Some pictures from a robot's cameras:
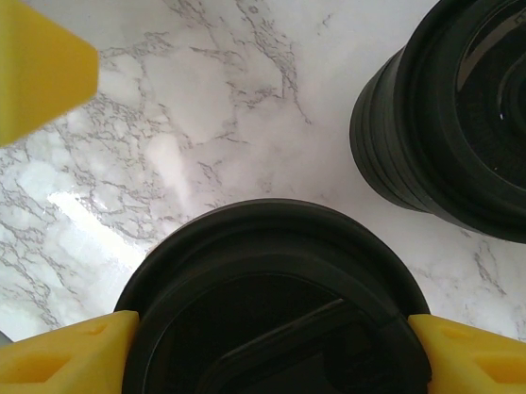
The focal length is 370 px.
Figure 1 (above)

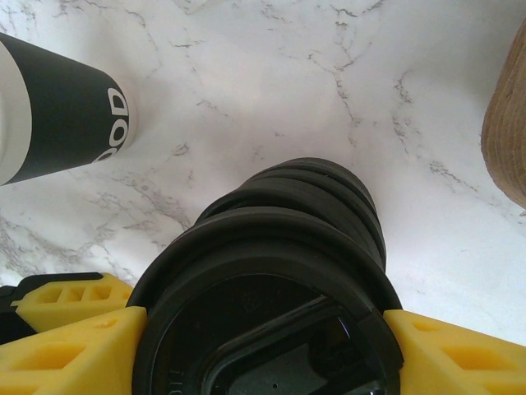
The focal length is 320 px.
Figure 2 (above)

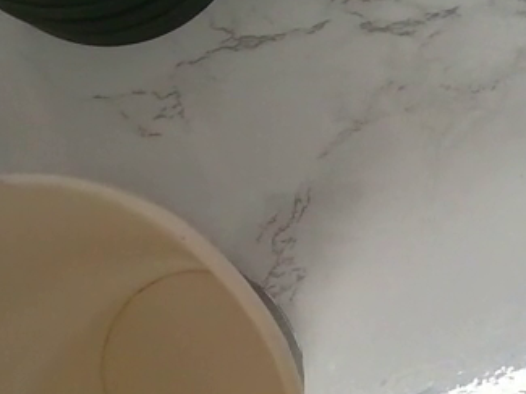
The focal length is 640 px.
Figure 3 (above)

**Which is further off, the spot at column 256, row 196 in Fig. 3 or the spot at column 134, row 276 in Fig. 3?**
The spot at column 256, row 196 in Fig. 3.

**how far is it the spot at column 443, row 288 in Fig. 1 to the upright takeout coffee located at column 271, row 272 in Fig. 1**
171 millimeters.

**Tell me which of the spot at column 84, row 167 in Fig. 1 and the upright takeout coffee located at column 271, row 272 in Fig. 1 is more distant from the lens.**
The spot at column 84, row 167 in Fig. 1.

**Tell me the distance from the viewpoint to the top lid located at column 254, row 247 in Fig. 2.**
86 millimeters.

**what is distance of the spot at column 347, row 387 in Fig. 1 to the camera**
82 millimeters.

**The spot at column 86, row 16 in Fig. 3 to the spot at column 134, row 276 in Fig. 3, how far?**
68 millimeters.

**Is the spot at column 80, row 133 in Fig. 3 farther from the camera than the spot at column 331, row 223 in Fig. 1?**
Yes.

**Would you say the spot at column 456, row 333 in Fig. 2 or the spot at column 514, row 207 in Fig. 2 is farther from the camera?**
The spot at column 514, row 207 in Fig. 2.

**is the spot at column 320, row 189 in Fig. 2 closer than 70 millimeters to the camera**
No.

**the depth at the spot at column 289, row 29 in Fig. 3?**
196 millimeters.

